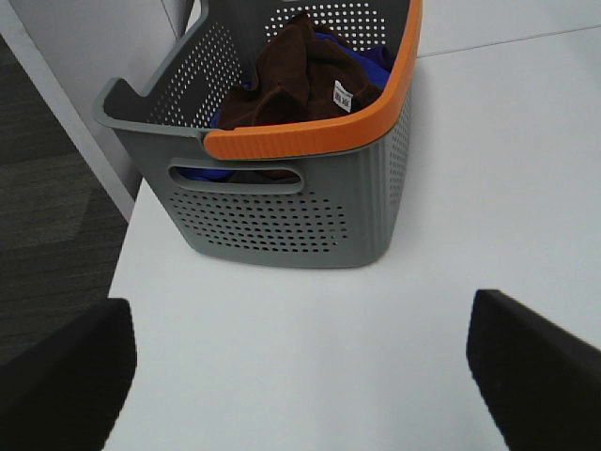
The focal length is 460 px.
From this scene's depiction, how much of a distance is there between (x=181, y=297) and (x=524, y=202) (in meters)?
0.37

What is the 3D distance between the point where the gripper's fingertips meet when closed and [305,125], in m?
0.22

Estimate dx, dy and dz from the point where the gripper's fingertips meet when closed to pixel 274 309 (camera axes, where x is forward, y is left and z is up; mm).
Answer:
(336, 24, -71)

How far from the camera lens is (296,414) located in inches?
15.19

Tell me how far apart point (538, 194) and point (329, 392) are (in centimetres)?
30.2

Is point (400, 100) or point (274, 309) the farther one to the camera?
point (274, 309)

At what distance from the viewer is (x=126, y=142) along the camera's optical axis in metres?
0.39

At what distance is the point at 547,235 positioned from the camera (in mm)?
458

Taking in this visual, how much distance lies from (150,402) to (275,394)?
0.375 feet

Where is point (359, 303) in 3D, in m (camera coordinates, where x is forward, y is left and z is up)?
(0.445, -0.058, -0.094)

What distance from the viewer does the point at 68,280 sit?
59.87 inches

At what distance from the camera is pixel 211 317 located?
1.528ft

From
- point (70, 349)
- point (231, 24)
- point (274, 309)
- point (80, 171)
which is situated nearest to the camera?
point (70, 349)

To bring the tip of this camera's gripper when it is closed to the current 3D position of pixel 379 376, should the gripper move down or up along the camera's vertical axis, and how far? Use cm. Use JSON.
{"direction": "down", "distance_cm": 11.3}

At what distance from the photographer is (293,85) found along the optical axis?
1.857ft

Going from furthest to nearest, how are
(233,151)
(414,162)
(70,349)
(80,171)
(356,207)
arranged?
(80,171) > (414,162) > (356,207) > (233,151) > (70,349)

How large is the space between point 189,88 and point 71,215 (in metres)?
1.39

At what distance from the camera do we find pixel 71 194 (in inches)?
71.67

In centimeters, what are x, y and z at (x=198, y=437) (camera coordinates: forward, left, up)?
(38.9, 8.3, -19.3)

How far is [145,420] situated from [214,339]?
88 mm

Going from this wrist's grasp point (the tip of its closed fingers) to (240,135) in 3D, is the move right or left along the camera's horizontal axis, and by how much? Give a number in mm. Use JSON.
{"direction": "left", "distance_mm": 42}

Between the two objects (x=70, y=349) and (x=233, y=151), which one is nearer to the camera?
(x=70, y=349)

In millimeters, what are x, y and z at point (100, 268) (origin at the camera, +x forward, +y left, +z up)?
(1532, 649, -208)

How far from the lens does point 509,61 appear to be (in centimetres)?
66.9

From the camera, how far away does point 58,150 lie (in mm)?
2040

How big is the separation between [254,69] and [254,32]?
52mm

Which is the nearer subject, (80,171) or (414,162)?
(414,162)
